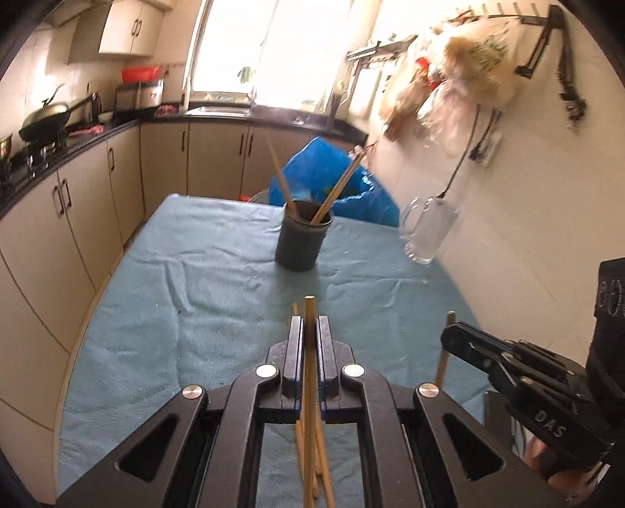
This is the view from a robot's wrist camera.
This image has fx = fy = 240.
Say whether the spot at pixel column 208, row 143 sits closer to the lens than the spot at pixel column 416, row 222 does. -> No.
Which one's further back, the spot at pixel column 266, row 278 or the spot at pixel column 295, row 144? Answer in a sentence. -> When the spot at pixel column 266, row 278 and the spot at pixel column 295, row 144 are compared by camera distance, the farther is the spot at pixel column 295, row 144.
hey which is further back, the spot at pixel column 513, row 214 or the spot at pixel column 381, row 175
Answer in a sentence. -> From the camera's viewpoint, the farther of the spot at pixel column 513, row 214 and the spot at pixel column 381, row 175 is the spot at pixel column 381, row 175.
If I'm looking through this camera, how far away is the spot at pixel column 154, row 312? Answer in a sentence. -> From the viewpoint of this photo, the spot at pixel column 154, row 312 is 273 millimetres away.
